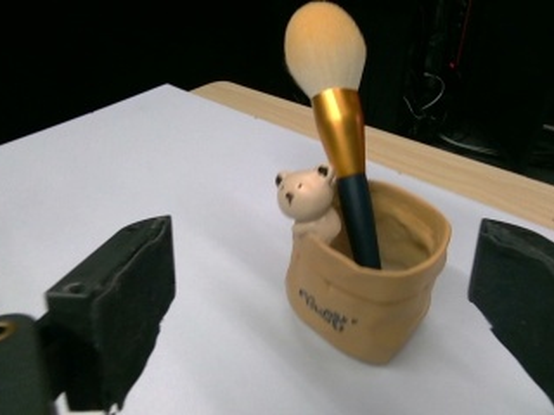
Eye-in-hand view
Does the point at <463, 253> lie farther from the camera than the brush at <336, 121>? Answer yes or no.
yes
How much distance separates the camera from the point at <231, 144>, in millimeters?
Seen from the camera, the point at <231, 144> lies at a depth of 418 mm.
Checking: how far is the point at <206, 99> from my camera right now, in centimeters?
The depth of the point at <206, 99> is 52.0 cm.
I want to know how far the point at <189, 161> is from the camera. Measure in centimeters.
From the lens, the point at <189, 161> is about 39.7 cm away.
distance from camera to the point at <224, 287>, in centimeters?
The z-distance from the camera to the point at <224, 287> is 26.1 cm.
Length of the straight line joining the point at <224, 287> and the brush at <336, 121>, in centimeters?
The actual distance between the point at <224, 287> and the brush at <336, 121> is close to 13.7 cm.
